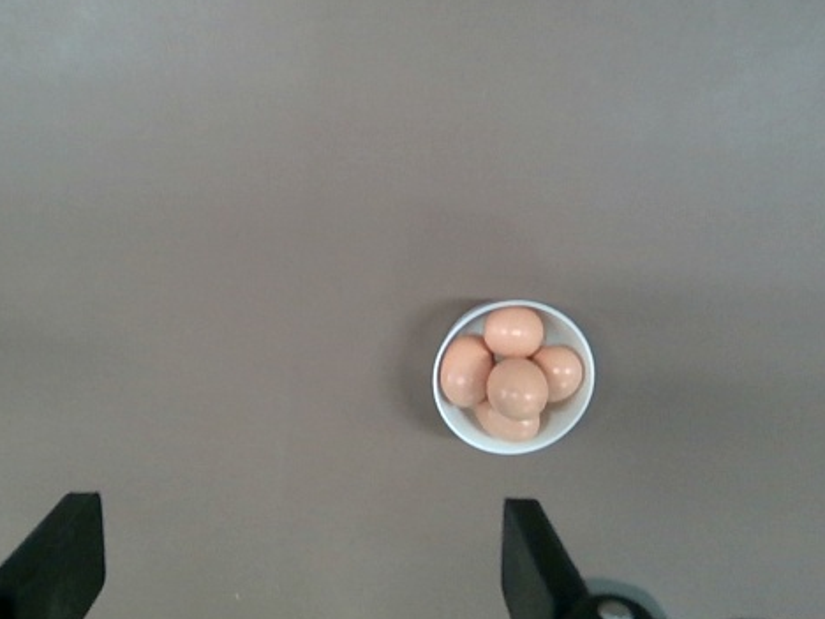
> Starting from the middle of the photo, should the arm slide left or right to touch the bowl at (563, 332)?
right
> As a diptych made by cutting this image in two, which panel shows the part of the bowl at (563, 332), right or left?
right
